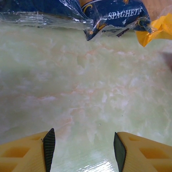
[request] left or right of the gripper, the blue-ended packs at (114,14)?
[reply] right
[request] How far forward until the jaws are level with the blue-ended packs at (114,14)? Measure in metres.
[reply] 0.074 m
